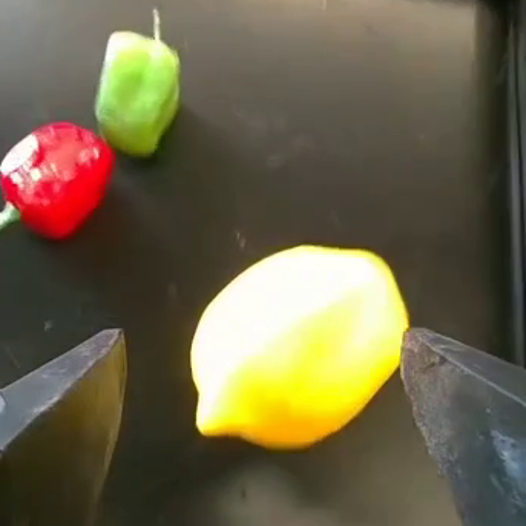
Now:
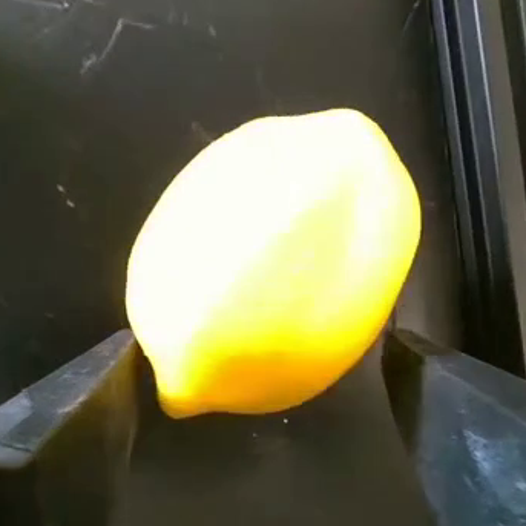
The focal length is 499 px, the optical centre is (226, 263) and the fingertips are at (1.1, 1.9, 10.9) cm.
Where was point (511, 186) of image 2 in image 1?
out of view
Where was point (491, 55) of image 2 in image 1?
out of view
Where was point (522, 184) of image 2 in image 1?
out of view
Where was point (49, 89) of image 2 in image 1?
[243, 171]
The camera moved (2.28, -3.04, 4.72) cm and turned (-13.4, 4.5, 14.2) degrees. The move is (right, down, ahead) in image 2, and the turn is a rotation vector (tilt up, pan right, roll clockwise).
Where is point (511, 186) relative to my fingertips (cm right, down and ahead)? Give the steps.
Match in image 1: out of view, so can't triangulate
Depth ≈ 12.2 cm
Right of the camera = (x − centre x) × depth / focal length = (511 − 226) × 12.2 / 499 = 7.0 cm
Down from the camera = (y − centre y) × depth / focal length = (186 − 263) × 12.2 / 499 = -1.9 cm
Offset = (right, down, depth) − fingertips = (7.0, -1.9, 12.2) − (1.1, 1.9, 10.9) = (5.9, -3.8, 1.3) cm
Between the fingers? no
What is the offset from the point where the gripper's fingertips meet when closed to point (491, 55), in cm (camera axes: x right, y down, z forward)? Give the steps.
Match in image 1: out of view, so can't triangulate
Depth ≈ 12.6 cm
Right of the camera = (x − centre x) × depth / focal length = (491 − 226) × 12.6 / 499 = 6.7 cm
Down from the camera = (y − centre y) × depth / focal length = (55 − 263) × 12.6 / 499 = -5.3 cm
Offset = (right, down, depth) − fingertips = (6.7, -5.3, 12.6) − (1.1, 1.9, 10.9) = (5.6, -7.2, 1.7) cm
Between the fingers? no
